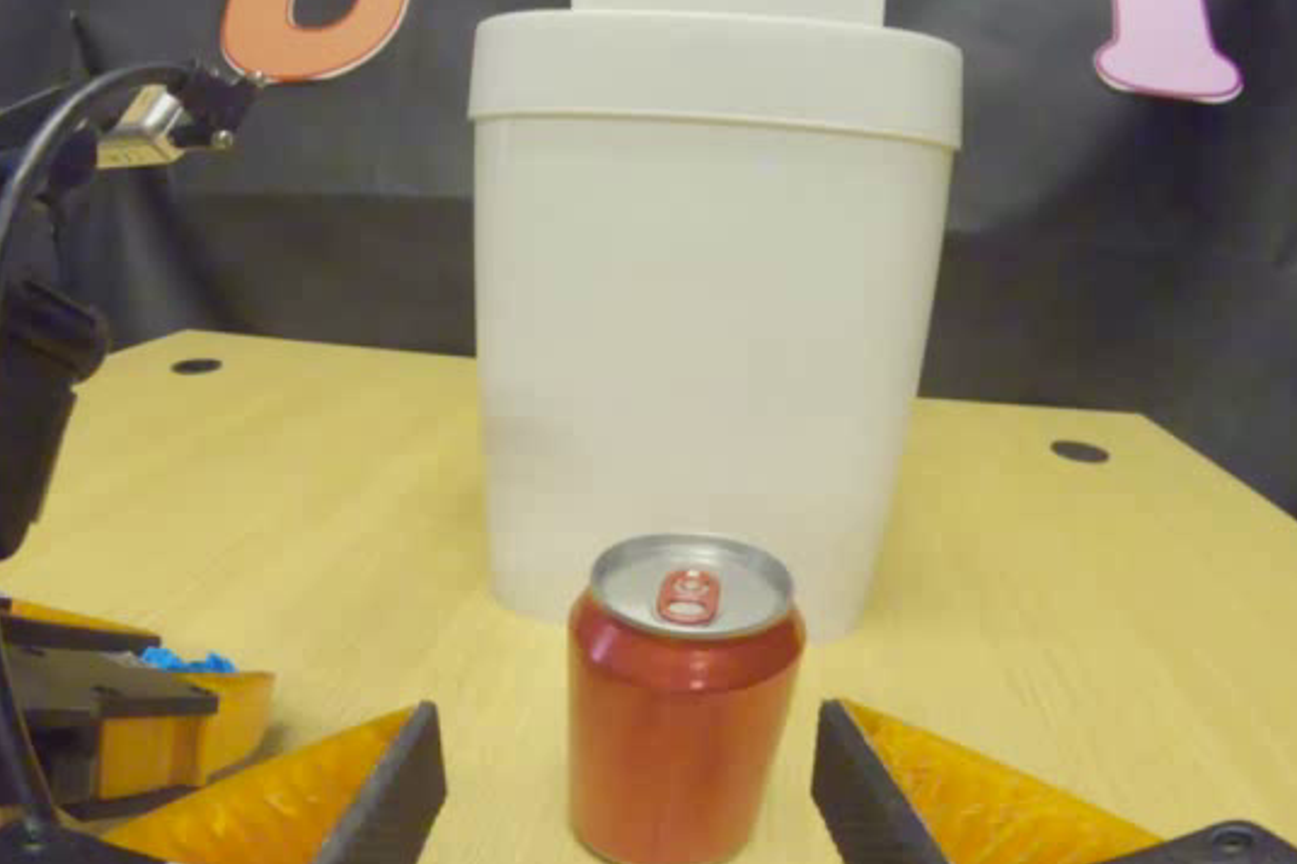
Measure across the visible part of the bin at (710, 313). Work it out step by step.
Actual size ≈ 18.4 cm
Edges: (475, 215), (939, 246)
Apparent size = √((939 - 475)² + (246 - 215)²) = 465 px
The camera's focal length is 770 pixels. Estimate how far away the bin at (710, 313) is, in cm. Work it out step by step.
Distance = focal length × actual size / apparent size = 770 × 18.4 / 465 = 30.5 cm
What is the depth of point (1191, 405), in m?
0.70
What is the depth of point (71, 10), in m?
0.75
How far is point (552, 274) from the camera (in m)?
0.30
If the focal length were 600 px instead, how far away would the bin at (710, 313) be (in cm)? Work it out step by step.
Distance = focal length × actual size / apparent size = 600 × 18.4 / 465 = 23.7 cm
